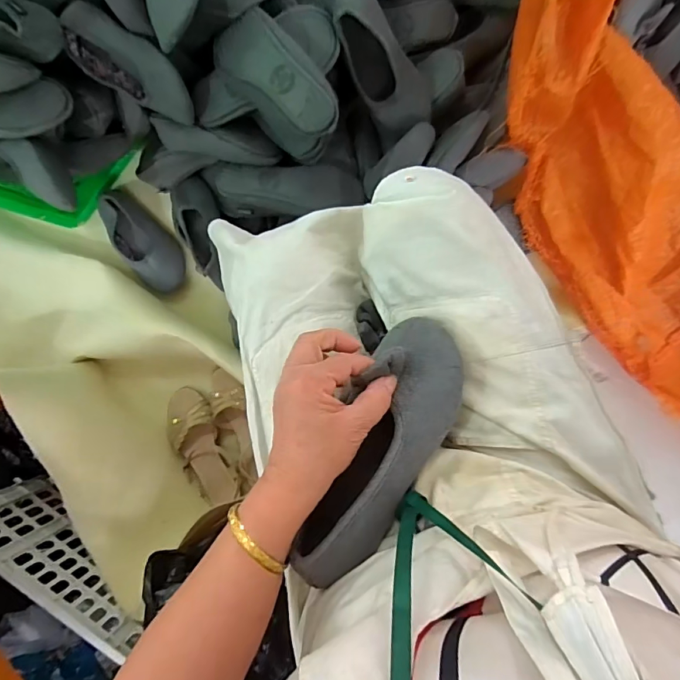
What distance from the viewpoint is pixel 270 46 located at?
60.9 cm

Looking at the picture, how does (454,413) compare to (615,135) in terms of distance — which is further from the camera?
(615,135)

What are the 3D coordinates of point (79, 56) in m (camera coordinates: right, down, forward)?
(-0.393, -0.428, 0.699)

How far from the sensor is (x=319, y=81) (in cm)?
61.6

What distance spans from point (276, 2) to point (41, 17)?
317 millimetres

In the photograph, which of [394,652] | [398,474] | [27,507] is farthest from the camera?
[27,507]

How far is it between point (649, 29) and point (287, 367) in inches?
28.81

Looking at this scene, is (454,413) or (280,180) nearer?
(454,413)

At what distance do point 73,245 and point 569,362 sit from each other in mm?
898

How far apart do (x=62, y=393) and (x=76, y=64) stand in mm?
509

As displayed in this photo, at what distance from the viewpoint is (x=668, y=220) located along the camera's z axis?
67.2cm

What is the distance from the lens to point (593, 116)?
687mm

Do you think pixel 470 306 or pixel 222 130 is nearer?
pixel 470 306

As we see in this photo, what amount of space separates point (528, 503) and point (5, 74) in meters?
0.824

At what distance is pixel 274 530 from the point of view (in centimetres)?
31.9

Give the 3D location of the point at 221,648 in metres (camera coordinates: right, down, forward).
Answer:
(-0.078, 0.205, 0.302)

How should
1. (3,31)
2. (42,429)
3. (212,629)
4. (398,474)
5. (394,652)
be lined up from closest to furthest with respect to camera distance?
(394,652) → (212,629) → (398,474) → (3,31) → (42,429)

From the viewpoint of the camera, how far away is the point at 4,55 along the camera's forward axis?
0.631 metres

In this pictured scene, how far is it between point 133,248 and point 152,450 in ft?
1.281

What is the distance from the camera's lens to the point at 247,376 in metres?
0.448

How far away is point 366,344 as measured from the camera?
0.456 metres

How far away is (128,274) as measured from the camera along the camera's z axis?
2.947 ft

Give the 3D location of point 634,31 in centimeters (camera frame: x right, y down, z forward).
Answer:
(42.5, -44.5, 64.6)
